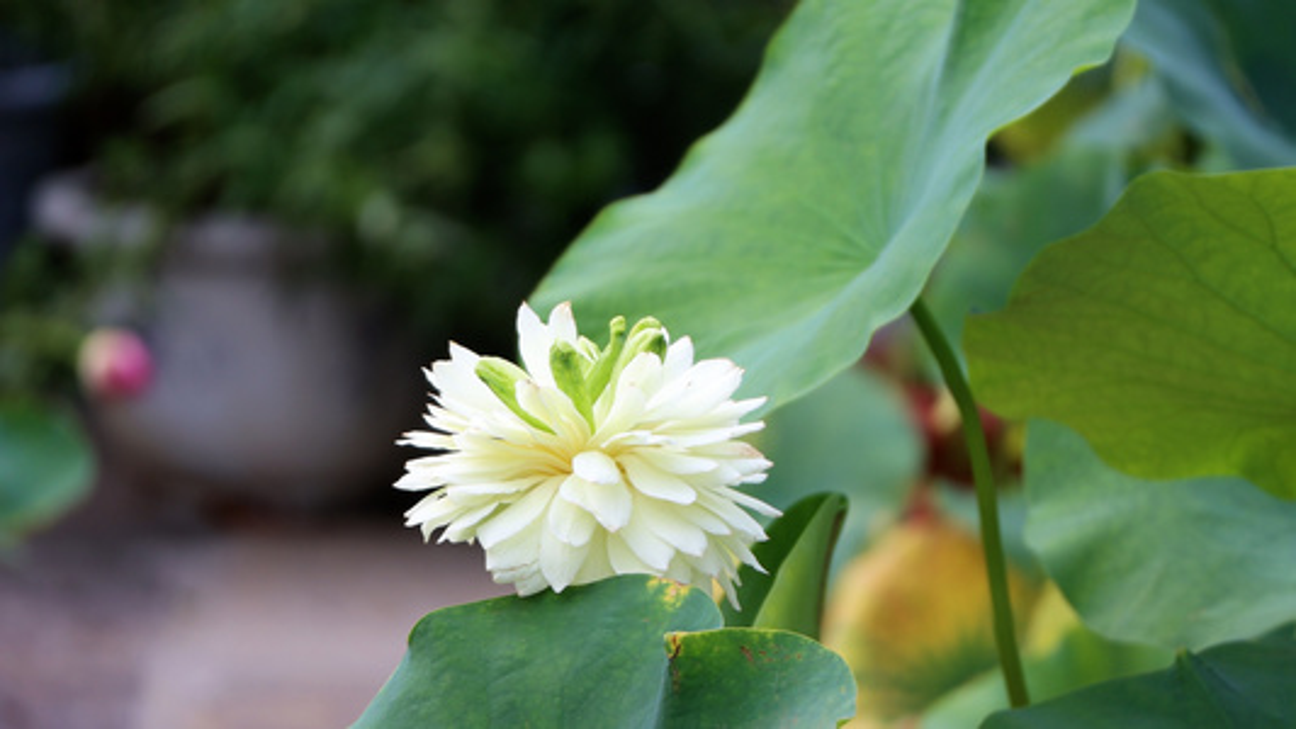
Quick one: depth of the thick plant stem @ (983, 499) in m? 0.93 metres.
At what distance from the camera does the white lotus flower @ (592, 460) appear in m? 0.79 metres.
Range to the stone planter @ (244, 360) in m? 3.27 metres.
the camera and point (521, 219) less than 1.8 metres apart? No.
